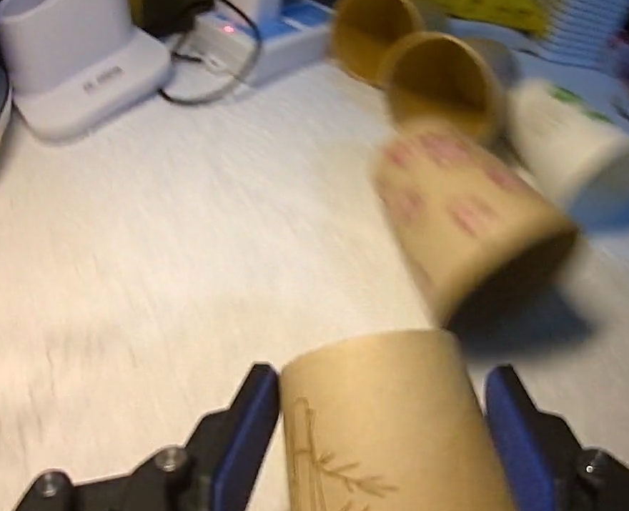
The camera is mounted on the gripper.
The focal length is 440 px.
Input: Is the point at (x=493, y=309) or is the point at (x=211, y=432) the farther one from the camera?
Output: the point at (x=493, y=309)
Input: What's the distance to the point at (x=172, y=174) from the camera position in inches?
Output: 8.4 inches
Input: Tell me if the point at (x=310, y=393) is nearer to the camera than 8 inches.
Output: yes
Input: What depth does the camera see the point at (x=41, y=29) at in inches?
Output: 7.6 inches
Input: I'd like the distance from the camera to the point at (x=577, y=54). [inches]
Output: 14.1 inches
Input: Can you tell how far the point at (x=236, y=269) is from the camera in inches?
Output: 7.4 inches
